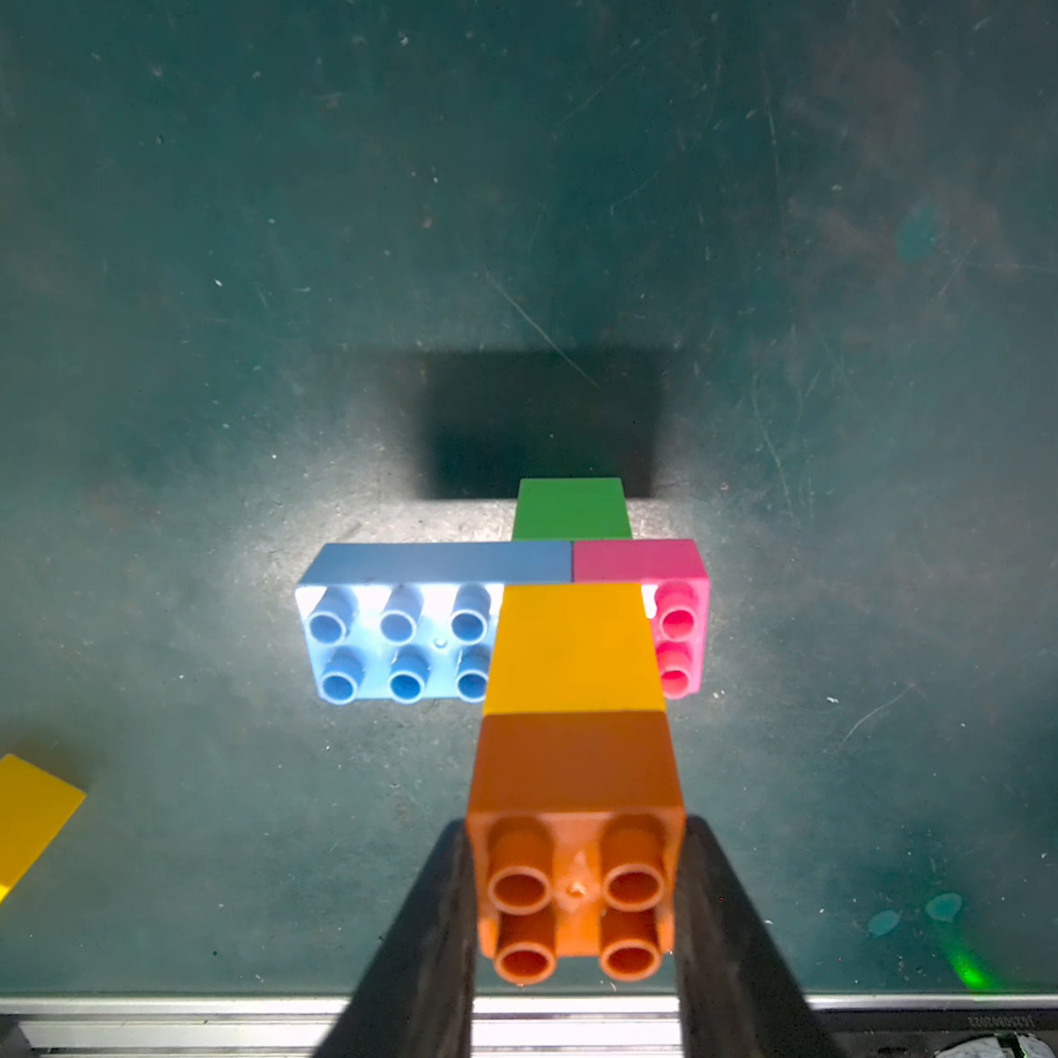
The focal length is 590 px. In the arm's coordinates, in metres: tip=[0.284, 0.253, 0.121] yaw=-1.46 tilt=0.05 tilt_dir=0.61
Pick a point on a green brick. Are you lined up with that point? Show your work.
Green brick: pixel (571, 509)
Where the gripper would land: (560, 859)
Error right in the picture ≈ 0.001 m
Error up in the picture ≈ 0.020 m
Picture right, in the arm's axes = (cos(yaw), sin(yaw)) = (cos(-1.46), sin(-1.46)) = (0.111, -0.994)
Picture up, in the arm's axes = (-sin(yaw), cos(yaw)) = (0.994, 0.111)
Move = error right * picture right + error up * picture up = 0.001 * (0.111, -0.994) + 0.020 * (0.994, 0.111) = (0.020, 0.001) m
New position = tip + move = (0.284, 0.253) + (0.020, 0.001) = (0.304, 0.254) m
Length of the move = sqrt(0.020^2 + 0.001^2) = 0.02002 m
Lined up (within 0.02 m)? 0.02002 >= 0.02, so no
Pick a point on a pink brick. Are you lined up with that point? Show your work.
Pink brick: pixel (676, 595)
Where the gripper would land: (560, 859)
Error right in the picture ≈ 0.025 m
Error up in the picture ≈ 0.015 m
Picture right, in the arm's axes = (cos(yaw), sin(yaw)) = (cos(-1.46), sin(-1.46)) = (0.111, -0.994)
Picture up, in the arm's axes = (-sin(yaw), cos(yaw)) = (0.994, 0.111)
Move = error right * picture right + error up * picture up = 0.025 * (0.111, -0.994) + 0.015 * (0.994, 0.111) = (0.018, -0.023) m
New position = tip + move = (0.284, 0.253) + (0.018, -0.023) = (0.302, 0.230) m
Length of the move = sqrt(0.018^2 + (-0.023)^2) = 0.029 m
Lined up (within 0.02 m)? 0.029 >= 0.02, so no
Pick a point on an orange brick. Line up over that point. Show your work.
Orange brick: pixel (574, 824)
Where the gripper would land: (560, 859)
Error right in the picture ≈ 0.003 m
Error up in the picture ≈ 0.015 m
Picture right, in the arm's axes = (cos(yaw), sin(yaw)) = (cos(-1.46), sin(-1.46)) = (0.111, -0.994)
Picture up, in the arm's axes = (-sin(yaw), cos(yaw)) = (0.994, 0.111)
Move = error right * picture right + error up * picture up = 0.003 * (0.111, -0.994) + 0.015 * (0.994, 0.111) = (0.015, -0.001) m
New position = tip + move = (0.284, 0.253) + (0.015, -0.001) = (0.299, 0.252) m
Length of the move = sqrt(0.015^2 + (-0.001)^2) = 0.015 m
Lined up to begin with (within 0.02 m)? 0.015 < 0.02, so yes
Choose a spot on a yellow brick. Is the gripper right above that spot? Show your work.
Yellow brick: pixel (574, 644)
Where the gripper would land: (560, 859)
Error right in the picture ≈ 0.002 m
Error up in the picture ≈ 0.018 m
Picture right, in the arm's axes = (cos(yaw), sin(yaw)) = (cos(-1.46), sin(-1.46)) = (0.111, -0.994)
Picture up, in the arm's axes = (-sin(yaw), cos(yaw)) = (0.994, 0.111)
Move = error right * picture right + error up * picture up = 0.002 * (0.111, -0.994) + 0.018 * (0.994, 0.111) = (0.018, 0.000) m
New position = tip + move = (0.284, 0.253) + (0.018, 0.000) = (0.302, 0.253) m
Length of the move = sqrt(0.018^2 + 0.000^2) = 0.018 m
Lined up (within 0.02 m)? 0.018 < 0.02, so yes
